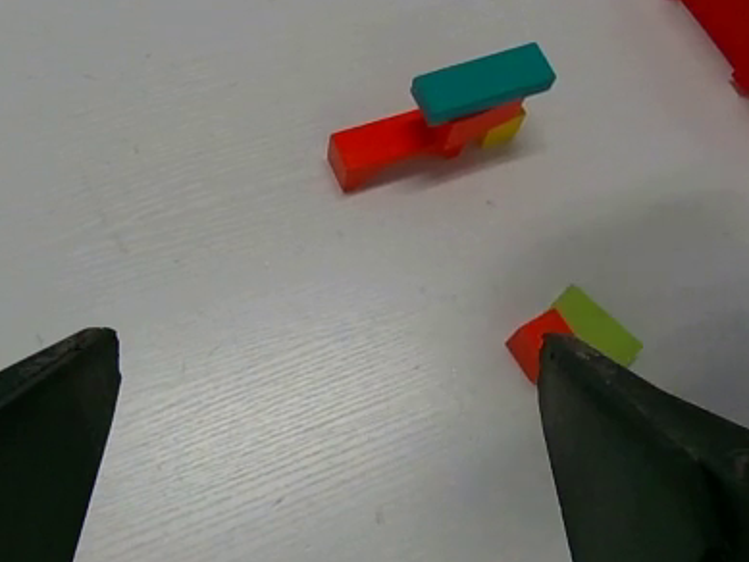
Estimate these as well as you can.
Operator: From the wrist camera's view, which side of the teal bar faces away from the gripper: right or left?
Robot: Right
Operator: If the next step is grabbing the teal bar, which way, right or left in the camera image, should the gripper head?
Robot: Right
